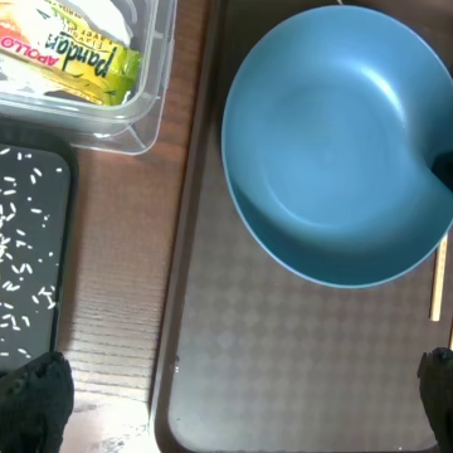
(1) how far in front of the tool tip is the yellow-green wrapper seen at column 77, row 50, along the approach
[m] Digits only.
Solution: 0.219
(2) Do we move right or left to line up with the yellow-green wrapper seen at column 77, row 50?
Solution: left
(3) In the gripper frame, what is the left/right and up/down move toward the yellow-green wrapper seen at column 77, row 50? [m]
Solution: 0.109 to the left; 0.059 up
